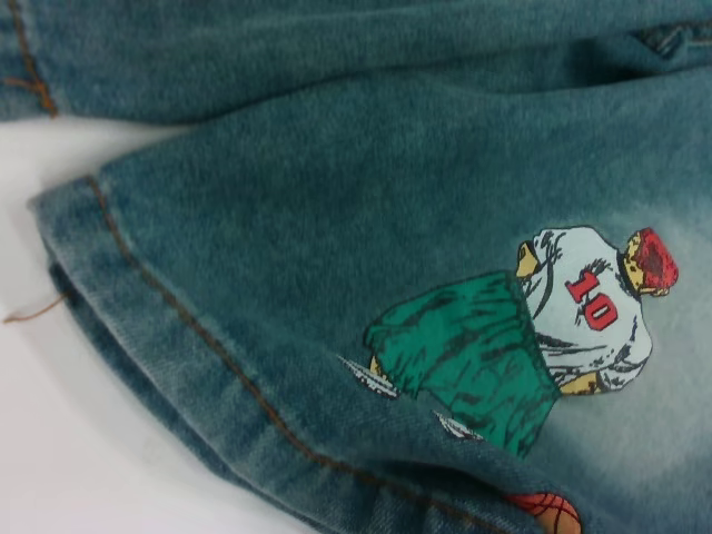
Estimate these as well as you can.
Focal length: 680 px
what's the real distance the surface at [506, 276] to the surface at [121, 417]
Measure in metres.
Straight line: 0.123 m.

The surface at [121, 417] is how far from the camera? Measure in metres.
The depth is 0.159 m.

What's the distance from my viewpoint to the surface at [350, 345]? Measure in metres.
Roughly 0.186 m.

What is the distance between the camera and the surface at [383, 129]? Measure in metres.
I'd estimate 0.196 m.

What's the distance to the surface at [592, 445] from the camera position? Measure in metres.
0.220 m from the camera.

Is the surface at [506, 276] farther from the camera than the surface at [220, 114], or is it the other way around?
The more distant is the surface at [506, 276].

